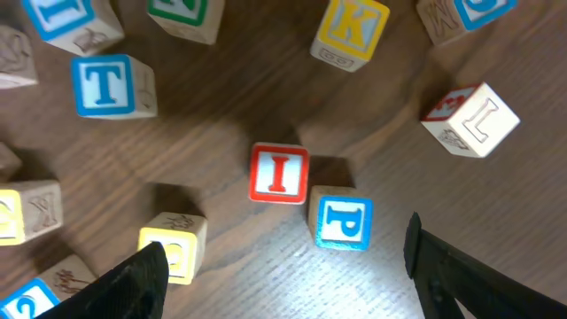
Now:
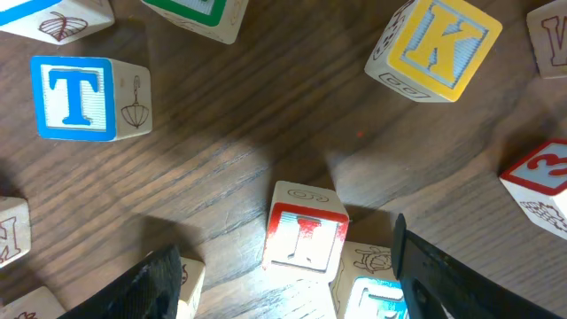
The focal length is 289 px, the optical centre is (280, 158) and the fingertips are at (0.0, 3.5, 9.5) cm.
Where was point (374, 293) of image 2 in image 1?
[336, 209]
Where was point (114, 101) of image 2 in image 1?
[133, 85]
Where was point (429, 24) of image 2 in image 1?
[342, 12]
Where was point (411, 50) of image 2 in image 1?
[333, 30]
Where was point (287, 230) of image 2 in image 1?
[265, 167]
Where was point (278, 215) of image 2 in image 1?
[257, 156]
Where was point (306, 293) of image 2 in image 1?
[290, 234]
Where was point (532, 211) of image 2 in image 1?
[446, 141]
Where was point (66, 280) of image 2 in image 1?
[93, 247]
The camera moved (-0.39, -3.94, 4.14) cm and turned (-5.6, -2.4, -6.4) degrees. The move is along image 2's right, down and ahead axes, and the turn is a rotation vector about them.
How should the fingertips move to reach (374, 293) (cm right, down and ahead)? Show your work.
In image 1: (336, 209)
Lens distortion: small
Without the rotation = (336, 209) rotated by (5.6, 2.4, 6.4) degrees = (343, 187)
Disparity in y = 187 - 293 = -106 px
Pixels from centre = 187 - 158 = 29 px
Depth = (focal length × move down - pixels from centre × move ahead) / disparity = (289 × (-3.94) - 29 × 4.14) / (-106) = (-1138.66 - 120.06) / (-106) = -1258.72 / (-106) = 11.9 cm
Right of the camera = (x - centre x) × depth / focal length = (374 - 280) × 11.9 / 289 = 3.9 cm
Down from the camera = (y - centre y) × depth / focal length = (293 - 158) × 11.9 / 289 = 5.6 cm
From the fingertips = (right, down, depth) - fingertips = (3.9, 5.6, 11.9) - (0.0, 3.5, 9.5) = (3.9, 2.1, 2.4) cm
Between the fingers? no
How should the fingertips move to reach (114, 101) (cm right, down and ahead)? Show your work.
In image 1: (133, 85)
Lens distortion: small
Without the rotation = (133, 85) rotated by (5.6, 2.4, 6.4) degrees = (154, 40)
Disparity in y = 40 - 101 = -61 px
Pixels from centre = 40 - 158 = -118 px
Depth = (focal length × move down - pixels from centre × move ahead) / disparity = (289 × (-3.94) - (-118) × 4.14) / (-61) = (-1138.66 - (-488.52)) / (-61) = -650.14 / (-61) = 10.7 cm
Right of the camera = (x - centre x) × depth / focal length = (114 - 280) × 10.7 / 289 = -6.1 cm
Down from the camera = (y - centre y) × depth / focal length = (101 - 158) × 10.7 / 289 = -2.1 cm
From the fingertips = (right, down, depth) - fingertips = (-6.1, -2.1, 10.7) - (0.0, 3.5, 9.5) = (-6.1, -5.6, 1.2) cm
Between the fingers? no
